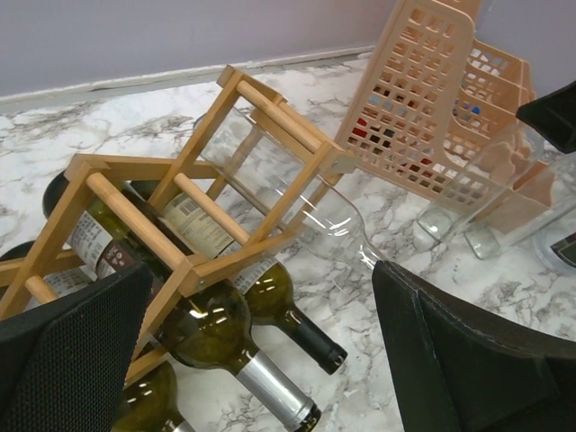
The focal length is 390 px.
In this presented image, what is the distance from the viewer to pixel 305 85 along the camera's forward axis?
70.7cm

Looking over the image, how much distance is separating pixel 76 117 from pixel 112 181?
13.29 inches

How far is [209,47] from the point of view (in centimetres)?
65.3

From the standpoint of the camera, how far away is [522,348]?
0.068 m

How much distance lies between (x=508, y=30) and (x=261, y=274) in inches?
32.65

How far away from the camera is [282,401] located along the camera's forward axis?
0.292m

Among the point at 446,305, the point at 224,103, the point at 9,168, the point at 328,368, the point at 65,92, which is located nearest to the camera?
the point at 446,305

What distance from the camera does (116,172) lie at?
307mm

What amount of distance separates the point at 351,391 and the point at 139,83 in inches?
21.95

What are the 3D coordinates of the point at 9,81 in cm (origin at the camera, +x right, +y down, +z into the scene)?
(-40.6, -19.6, 55.6)

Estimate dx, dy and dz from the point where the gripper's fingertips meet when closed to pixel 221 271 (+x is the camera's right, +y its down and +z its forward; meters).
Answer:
(-0.037, 0.019, 0.129)

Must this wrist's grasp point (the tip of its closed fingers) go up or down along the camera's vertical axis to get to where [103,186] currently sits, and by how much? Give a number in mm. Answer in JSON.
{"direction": "up", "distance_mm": 41}

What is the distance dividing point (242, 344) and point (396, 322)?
0.670ft

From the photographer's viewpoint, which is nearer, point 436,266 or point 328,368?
point 328,368

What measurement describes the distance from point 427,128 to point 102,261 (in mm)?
433

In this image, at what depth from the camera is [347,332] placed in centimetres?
49.6

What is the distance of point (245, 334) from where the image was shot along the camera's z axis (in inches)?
12.17

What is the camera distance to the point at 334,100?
702 mm

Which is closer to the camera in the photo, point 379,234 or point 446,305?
point 446,305

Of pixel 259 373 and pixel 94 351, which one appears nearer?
pixel 94 351

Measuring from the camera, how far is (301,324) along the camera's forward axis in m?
0.395

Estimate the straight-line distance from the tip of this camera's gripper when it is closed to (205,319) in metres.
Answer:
0.165

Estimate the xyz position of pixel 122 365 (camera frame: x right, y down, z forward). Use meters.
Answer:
(-0.052, 0.047, 0.121)

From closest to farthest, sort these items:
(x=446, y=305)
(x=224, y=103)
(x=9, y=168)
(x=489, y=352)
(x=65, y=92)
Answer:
1. (x=489, y=352)
2. (x=446, y=305)
3. (x=224, y=103)
4. (x=9, y=168)
5. (x=65, y=92)

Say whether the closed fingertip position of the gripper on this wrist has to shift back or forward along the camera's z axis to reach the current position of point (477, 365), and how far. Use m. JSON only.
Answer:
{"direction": "back", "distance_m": 0.074}

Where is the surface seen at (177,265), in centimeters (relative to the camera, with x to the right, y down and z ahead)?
(-7.2, 3.3, 25.2)

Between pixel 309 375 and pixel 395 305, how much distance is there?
37.4 centimetres
